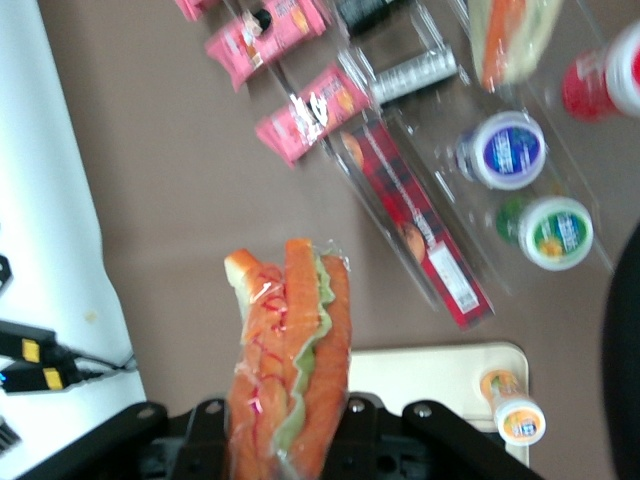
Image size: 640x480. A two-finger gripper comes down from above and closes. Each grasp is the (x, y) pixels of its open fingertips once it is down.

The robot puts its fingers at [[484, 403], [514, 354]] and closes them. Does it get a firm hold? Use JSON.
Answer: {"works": false, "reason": "finger_hits_object"}

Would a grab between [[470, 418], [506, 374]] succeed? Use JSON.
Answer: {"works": false, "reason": "slips"}

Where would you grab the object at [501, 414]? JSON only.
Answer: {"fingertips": [[484, 420], [541, 396]]}

